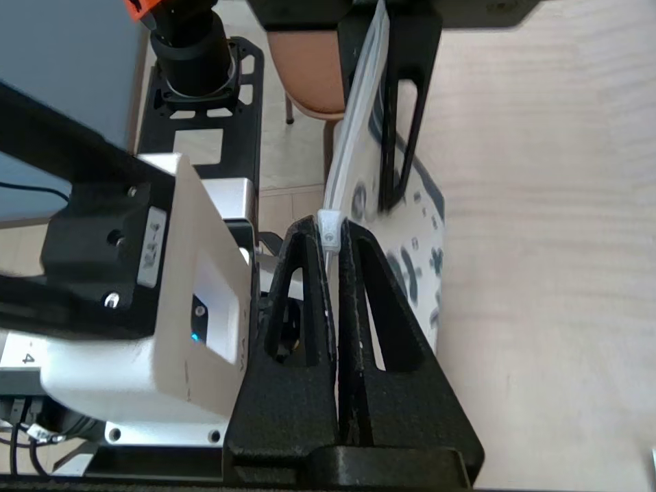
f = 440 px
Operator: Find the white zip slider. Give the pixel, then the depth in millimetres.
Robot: (329, 231), 120mm
